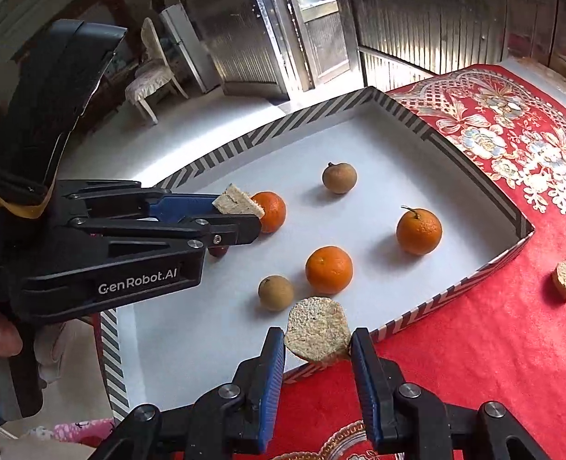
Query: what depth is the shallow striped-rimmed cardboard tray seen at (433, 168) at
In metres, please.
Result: approximately 0.23 meters
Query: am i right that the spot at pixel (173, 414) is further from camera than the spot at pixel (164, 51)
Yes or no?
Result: no
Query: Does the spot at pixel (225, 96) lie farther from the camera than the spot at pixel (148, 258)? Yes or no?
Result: yes
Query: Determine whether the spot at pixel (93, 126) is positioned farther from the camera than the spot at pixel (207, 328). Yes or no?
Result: yes
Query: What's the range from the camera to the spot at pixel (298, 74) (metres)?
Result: approximately 1.82 meters
